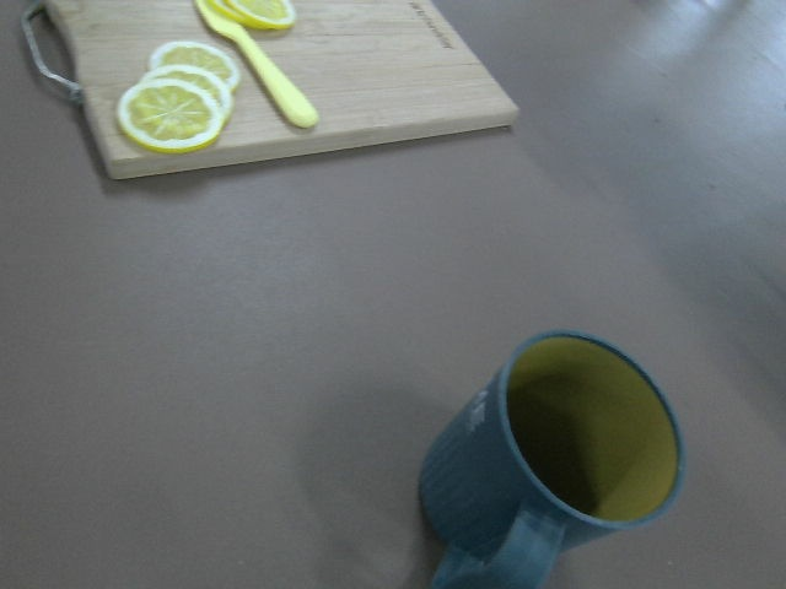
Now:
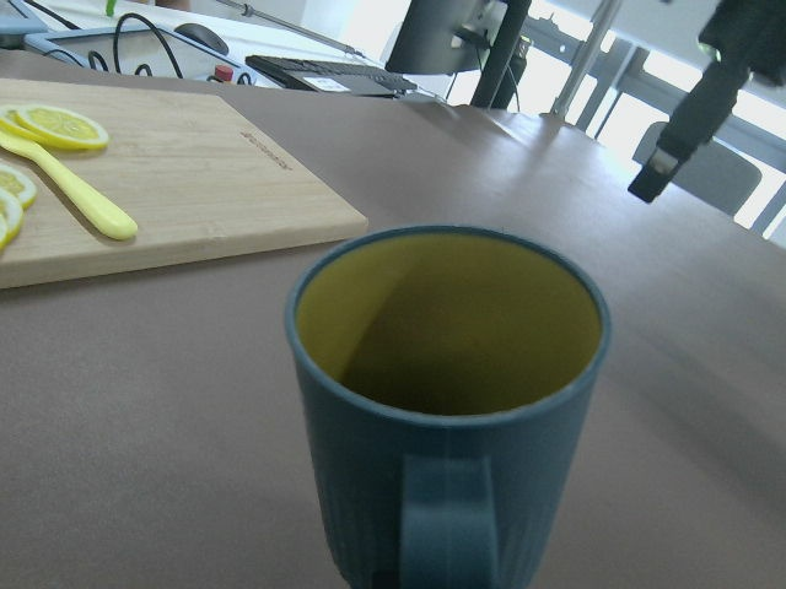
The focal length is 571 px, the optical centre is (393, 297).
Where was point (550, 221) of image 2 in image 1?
[715, 112]
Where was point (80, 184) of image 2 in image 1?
[273, 70]
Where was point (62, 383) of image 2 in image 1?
[263, 251]
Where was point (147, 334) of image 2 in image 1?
[323, 215]
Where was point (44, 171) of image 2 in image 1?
[244, 53]
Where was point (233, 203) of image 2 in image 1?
[397, 88]
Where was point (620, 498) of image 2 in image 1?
[698, 409]
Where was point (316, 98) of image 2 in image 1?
out of view
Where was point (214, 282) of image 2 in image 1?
[375, 169]
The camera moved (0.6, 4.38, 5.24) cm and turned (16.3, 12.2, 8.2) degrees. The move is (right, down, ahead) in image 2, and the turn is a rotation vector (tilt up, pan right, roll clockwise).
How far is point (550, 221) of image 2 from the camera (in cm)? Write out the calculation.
Match in image 1: (715, 112)
Lens distortion: small
Corrected for the turn = (715, 112) rotated by (-16.3, -12.2, -8.2) degrees = (543, 259)
Disparity in y = 259 - 221 = 38 px
Pixels from centre = 259 - 297 = -38 px
Depth = (focal length · move down - pixels from centre · move ahead) / disparity = (571 · 4.38 - (-38) · 5.24) / 38 = (2500.98 - (-199.12)) / 38 = 2700.1 / 38 = 71.1 cm
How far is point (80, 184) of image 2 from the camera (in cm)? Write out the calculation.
Match in image 1: (273, 70)
Lens distortion: small
Corrected for the turn = (273, 70) rotated by (-16.3, -12.2, -8.2) degrees = (130, 261)
Disparity in y = 261 - 184 = 77 px
Pixels from centre = 261 - 297 = -36 px
Depth = (focal length · move down - pixels from centre · move ahead) / disparity = (571 · 4.38 - (-36) · 5.24) / 77 = (2500.98 - (-188.64)) / 77 = 2689.62 / 77 = 34.9 cm
